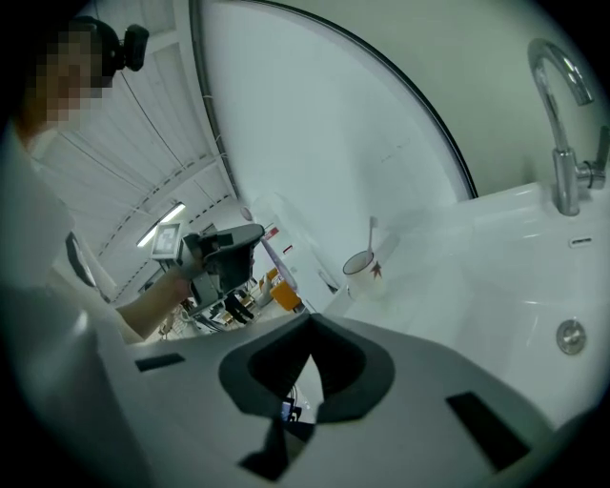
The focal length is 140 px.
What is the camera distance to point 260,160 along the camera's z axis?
3.605 ft

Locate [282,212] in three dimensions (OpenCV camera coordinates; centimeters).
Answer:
(-25.1, -28.6, 136.8)

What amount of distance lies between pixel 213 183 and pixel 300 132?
10.546 feet

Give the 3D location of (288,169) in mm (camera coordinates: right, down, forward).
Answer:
(-127, -454, 844)

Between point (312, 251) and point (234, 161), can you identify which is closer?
point (312, 251)

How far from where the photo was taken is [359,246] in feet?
2.49

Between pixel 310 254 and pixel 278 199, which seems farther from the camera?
pixel 310 254

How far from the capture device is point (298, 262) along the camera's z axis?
1290 millimetres

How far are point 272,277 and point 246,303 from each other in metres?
0.86

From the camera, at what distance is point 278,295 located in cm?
179.2

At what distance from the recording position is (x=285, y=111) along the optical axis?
0.52m

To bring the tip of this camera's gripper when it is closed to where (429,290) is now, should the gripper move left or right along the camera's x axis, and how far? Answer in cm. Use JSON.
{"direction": "right", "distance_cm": 23.9}

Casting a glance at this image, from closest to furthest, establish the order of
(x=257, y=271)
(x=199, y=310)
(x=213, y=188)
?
(x=199, y=310), (x=213, y=188), (x=257, y=271)

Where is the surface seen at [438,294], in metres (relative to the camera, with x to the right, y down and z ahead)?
(0.237, 0.096, 0.202)

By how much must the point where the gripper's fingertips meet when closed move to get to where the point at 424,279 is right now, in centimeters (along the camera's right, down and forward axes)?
(24.8, 2.6, 14.2)

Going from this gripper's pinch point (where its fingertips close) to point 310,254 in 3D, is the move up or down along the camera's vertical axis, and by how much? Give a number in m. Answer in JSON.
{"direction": "down", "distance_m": 0.091}

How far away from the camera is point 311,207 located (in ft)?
3.05

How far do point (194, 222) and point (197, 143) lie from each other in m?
2.61

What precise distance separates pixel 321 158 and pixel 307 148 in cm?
9.6

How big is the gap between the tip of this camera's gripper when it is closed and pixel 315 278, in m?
1.25

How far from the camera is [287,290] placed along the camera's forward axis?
180.4 centimetres

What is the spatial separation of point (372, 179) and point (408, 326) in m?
0.43

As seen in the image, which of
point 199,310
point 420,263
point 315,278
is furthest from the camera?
point 315,278

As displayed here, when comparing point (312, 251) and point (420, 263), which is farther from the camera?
point (312, 251)

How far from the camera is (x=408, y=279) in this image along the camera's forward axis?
0.917ft

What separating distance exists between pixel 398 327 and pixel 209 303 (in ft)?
1.02

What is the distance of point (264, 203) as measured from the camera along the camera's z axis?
1.28 metres
